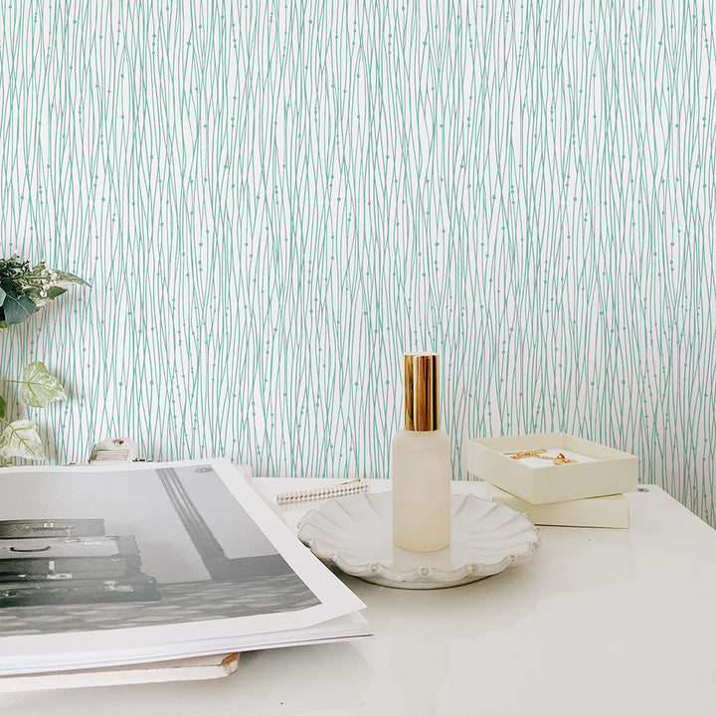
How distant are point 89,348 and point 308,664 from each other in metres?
0.68

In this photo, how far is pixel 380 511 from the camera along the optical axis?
74 centimetres

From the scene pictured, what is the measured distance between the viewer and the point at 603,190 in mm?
973

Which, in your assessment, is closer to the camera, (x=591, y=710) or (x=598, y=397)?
(x=591, y=710)

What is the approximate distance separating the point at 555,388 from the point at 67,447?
2.21 feet

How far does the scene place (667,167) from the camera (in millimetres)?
964

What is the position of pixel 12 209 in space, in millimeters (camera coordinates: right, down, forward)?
(-466, -201, 1007)

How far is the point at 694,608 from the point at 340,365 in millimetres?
561

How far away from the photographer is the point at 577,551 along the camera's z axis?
26.7 inches

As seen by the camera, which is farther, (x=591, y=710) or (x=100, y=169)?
(x=100, y=169)

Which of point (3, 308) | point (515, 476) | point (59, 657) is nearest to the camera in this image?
point (59, 657)

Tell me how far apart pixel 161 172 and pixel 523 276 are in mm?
502

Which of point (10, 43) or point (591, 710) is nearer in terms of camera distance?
point (591, 710)

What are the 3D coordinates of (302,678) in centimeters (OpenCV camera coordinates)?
(-3, 20, 45)

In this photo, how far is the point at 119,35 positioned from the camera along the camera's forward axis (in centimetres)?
99

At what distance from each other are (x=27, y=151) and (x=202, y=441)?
454 millimetres

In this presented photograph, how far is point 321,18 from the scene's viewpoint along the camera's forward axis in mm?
974

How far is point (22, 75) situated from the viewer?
0.99 meters

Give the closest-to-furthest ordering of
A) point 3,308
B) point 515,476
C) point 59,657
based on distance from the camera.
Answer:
1. point 59,657
2. point 515,476
3. point 3,308

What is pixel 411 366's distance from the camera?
1.96 ft

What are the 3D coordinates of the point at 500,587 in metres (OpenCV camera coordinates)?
(0.11, 0.18, 0.59)

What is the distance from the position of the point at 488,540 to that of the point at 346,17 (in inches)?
27.4

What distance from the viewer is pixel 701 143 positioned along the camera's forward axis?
3.15ft
